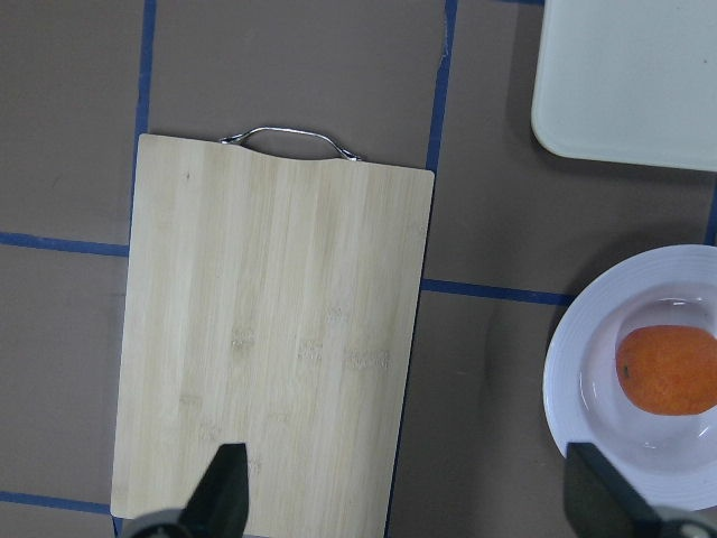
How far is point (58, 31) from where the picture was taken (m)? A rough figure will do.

0.42

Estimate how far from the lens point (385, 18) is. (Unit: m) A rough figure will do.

0.42

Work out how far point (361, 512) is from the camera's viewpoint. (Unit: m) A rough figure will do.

0.46

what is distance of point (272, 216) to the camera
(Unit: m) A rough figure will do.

0.43

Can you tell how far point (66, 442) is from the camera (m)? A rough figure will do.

0.46

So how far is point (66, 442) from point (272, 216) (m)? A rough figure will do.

0.28

